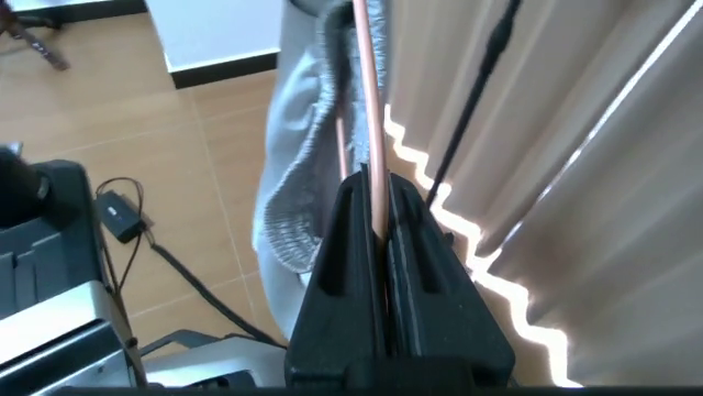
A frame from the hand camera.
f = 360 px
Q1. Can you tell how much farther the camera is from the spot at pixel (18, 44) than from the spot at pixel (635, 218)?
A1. 117.1cm

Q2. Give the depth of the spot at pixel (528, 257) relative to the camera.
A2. 102.9cm

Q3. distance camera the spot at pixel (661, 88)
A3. 59.2cm

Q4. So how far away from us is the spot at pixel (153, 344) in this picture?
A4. 101.9cm

